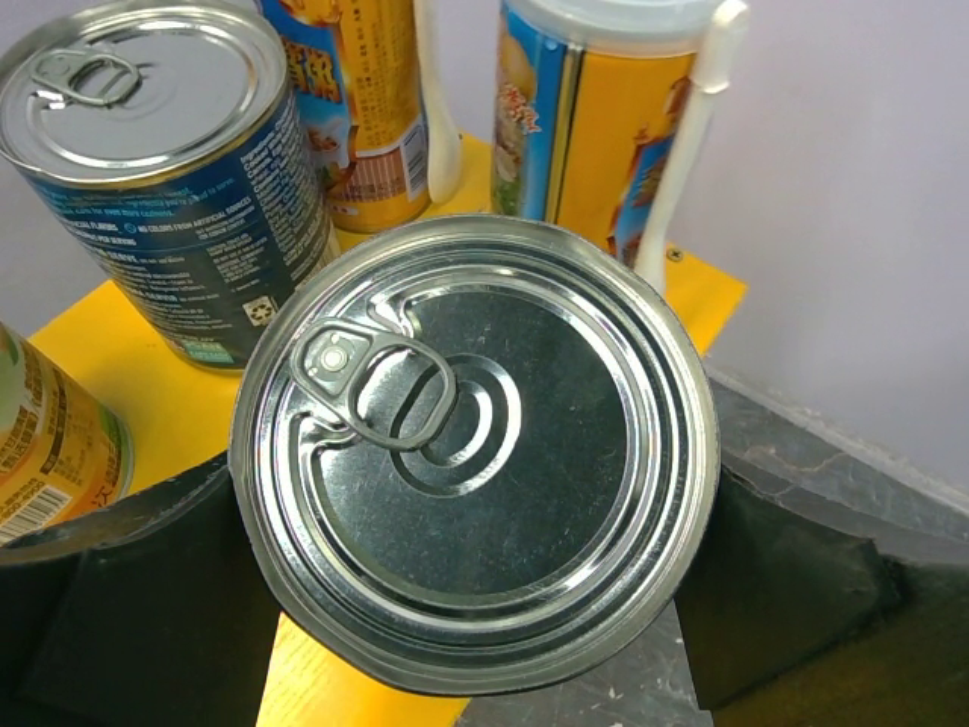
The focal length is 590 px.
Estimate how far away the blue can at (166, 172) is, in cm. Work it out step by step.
True size ≈ 8.1 cm
Endpoints: (84, 245), (285, 68)
Size in the image = √((285 - 84)² + (245 - 68)²) = 268 px
Distance = focal length · true size / size in the image = 590 · 8.1 / 268 = 17.8 cm
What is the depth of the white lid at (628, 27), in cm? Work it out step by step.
True size ≈ 4.0 cm
Endpoints: (538, 27), (706, 27)
Size in the image = 706 - 538 = 168 px
Distance = focal length · true size / size in the image = 590 · 4.0 / 168 = 14.0 cm
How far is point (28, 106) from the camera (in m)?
0.169
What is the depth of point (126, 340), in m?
0.256
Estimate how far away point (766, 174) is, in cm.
44.6
